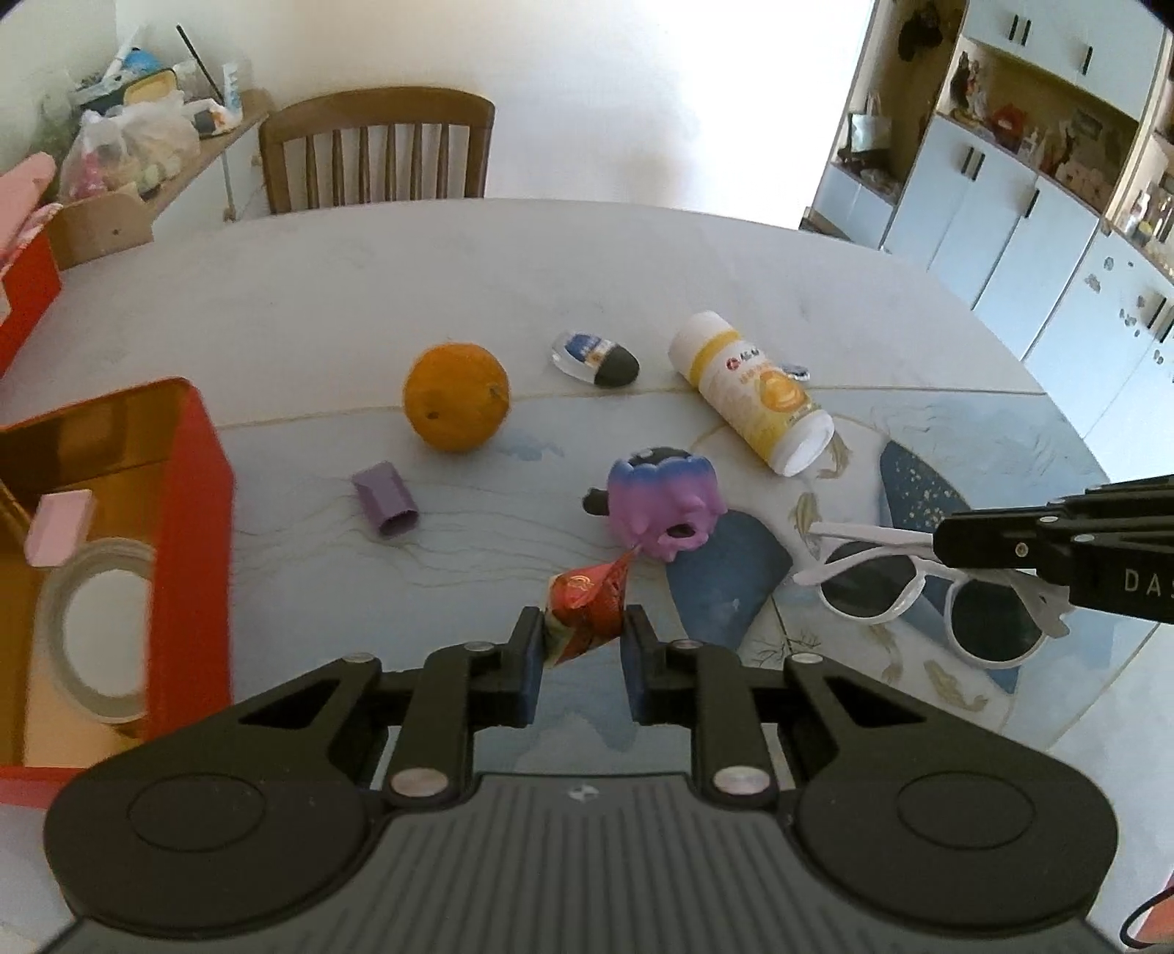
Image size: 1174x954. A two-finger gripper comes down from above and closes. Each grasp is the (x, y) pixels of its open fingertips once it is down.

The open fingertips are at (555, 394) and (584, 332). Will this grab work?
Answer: Yes

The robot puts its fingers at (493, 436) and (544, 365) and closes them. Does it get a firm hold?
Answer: No

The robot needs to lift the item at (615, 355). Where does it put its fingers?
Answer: [[564, 401], [623, 338]]

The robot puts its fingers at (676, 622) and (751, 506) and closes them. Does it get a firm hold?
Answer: No

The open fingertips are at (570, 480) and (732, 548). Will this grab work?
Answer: Yes

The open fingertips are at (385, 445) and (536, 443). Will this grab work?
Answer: No

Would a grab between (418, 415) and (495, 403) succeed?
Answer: No

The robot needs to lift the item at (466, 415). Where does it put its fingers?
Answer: [[388, 412], [528, 409]]

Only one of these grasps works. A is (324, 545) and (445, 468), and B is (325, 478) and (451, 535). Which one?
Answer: B

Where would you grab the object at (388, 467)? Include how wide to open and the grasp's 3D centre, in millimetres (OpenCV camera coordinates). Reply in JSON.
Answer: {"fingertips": [[360, 467], [417, 544]], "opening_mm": 57, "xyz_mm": [-93, 7, 249]}

